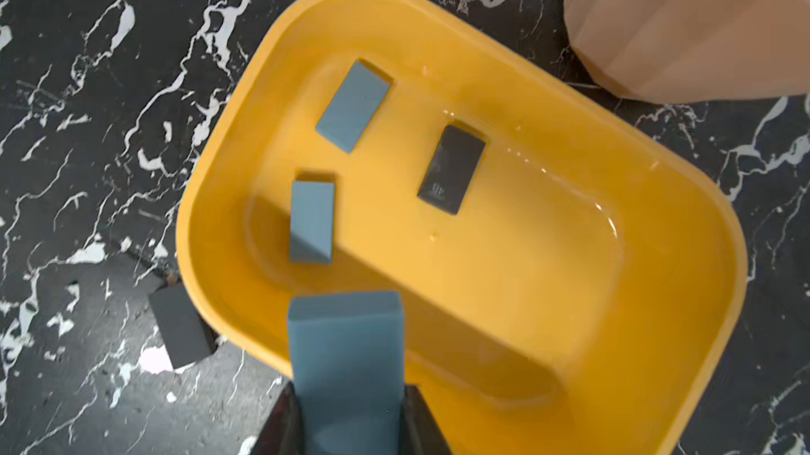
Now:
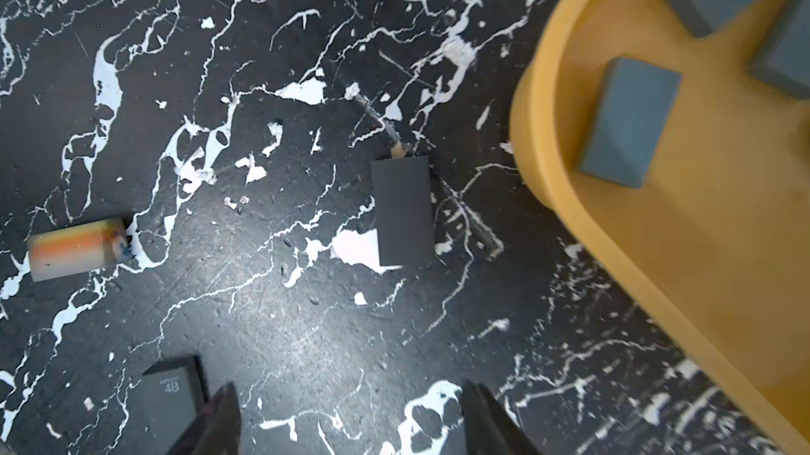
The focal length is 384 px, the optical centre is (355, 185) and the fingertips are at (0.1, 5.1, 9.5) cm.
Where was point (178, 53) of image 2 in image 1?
out of view
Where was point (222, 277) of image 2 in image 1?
[57, 417]
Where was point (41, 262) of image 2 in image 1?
out of view
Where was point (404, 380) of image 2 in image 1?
[221, 448]
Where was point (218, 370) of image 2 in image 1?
out of view
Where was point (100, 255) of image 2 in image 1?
out of view
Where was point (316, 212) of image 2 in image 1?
[121, 341]
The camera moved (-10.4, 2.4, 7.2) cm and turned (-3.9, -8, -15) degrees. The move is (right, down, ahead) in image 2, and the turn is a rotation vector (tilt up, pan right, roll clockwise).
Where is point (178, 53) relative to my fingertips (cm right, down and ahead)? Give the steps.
Same point in image 1: out of view, so can't triangulate
Depth by eye: about 18.2 cm
Right of the camera: about -8.4 cm
Down from the camera: about -5.9 cm
Offset = (right, down, depth) - fingertips = (-8.4, -5.9, 18.2) - (0.1, 5.1, 9.5) = (-8.5, -11.0, 8.7) cm
If I closed now, would that point be between the fingertips? no
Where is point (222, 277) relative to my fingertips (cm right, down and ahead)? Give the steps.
Same point in image 1: (57, 417)
Lens distortion: small
With the camera's turn undone = (57, 417) rotated by (3.9, 8, 15) degrees = (103, 296)
Disparity in x = 103 - 222 = -119 px
Pixels from centre = 103 - 355 = -252 px
Depth = (focal length * move right - pixels from centre * move ahead) / disparity = (384 * (-10.4) - (-252) * 7.2) / (-119) = (-3993.6 - (-1814.4)) / (-119) = -2179.2 / (-119) = 18.3 cm
Right of the camera: about -6.3 cm
Down from the camera: about 4.0 cm
Offset = (right, down, depth) - fingertips = (-6.3, 4.0, 18.3) - (0.1, 5.1, 9.5) = (-6.4, -1.1, 8.8) cm
If I closed now, would that point be between the fingertips? no
